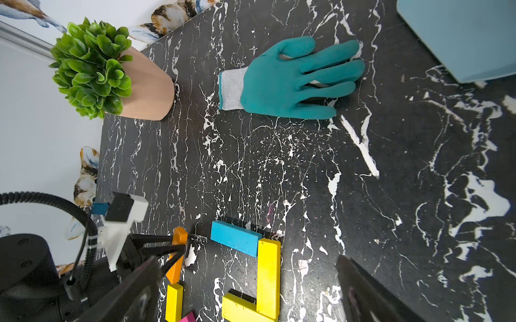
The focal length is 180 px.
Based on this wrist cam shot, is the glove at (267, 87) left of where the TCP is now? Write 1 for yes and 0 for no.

0

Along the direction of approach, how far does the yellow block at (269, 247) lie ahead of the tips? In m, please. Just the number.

0.115

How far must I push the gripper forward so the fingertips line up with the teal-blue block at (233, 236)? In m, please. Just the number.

0.146

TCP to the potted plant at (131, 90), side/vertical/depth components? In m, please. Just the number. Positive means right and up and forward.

[-0.213, 0.053, 0.275]

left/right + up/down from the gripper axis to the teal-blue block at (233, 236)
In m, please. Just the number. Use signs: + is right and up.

[-0.028, -0.138]

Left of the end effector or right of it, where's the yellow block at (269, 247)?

right

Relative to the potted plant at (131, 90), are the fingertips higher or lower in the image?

lower

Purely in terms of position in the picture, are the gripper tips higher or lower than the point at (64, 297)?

higher

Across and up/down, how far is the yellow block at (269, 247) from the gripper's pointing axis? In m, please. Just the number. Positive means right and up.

[0.025, -0.124]

